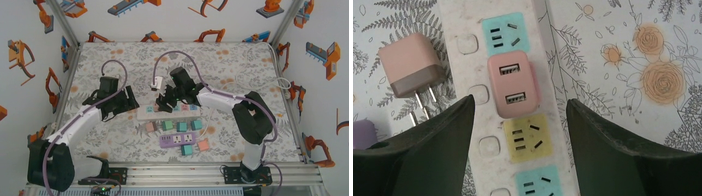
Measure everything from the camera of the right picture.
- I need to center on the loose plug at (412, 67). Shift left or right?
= left
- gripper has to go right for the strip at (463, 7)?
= No
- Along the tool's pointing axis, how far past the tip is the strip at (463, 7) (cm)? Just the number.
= 8.5
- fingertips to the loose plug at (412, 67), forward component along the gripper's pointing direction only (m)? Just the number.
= 0.048
